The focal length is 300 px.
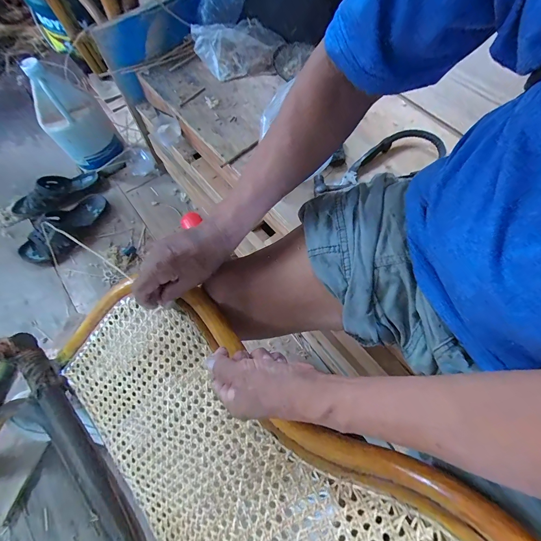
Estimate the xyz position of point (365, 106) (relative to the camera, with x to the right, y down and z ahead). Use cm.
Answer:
(10.2, -17.4, 32.2)

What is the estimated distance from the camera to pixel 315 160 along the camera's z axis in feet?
1.10

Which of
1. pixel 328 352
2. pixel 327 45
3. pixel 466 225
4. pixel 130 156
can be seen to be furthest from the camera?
pixel 130 156

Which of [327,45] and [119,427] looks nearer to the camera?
[327,45]

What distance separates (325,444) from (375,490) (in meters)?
0.06

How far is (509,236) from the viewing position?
0.699 ft

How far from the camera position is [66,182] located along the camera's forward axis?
86.1 centimetres

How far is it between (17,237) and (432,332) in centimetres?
98.8

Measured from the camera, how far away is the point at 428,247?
0.954 feet

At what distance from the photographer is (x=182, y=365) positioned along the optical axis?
0.38 metres

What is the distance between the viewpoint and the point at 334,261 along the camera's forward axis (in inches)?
13.46

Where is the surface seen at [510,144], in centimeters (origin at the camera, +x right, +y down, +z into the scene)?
(17.6, -9.2, 22.1)

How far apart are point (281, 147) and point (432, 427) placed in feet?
0.93

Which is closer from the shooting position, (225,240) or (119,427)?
(225,240)

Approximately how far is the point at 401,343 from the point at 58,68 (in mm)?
1391

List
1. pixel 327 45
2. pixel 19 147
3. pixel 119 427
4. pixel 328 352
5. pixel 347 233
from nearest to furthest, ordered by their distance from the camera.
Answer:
1. pixel 327 45
2. pixel 347 233
3. pixel 119 427
4. pixel 328 352
5. pixel 19 147

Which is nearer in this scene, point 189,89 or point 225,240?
point 225,240

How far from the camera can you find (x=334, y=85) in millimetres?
292

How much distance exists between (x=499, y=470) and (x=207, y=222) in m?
0.32

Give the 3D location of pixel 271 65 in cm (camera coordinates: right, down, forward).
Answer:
(0.2, -42.3, 62.5)

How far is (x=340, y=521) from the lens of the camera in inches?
10.99

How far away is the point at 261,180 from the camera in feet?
1.09

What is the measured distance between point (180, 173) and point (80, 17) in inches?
36.62
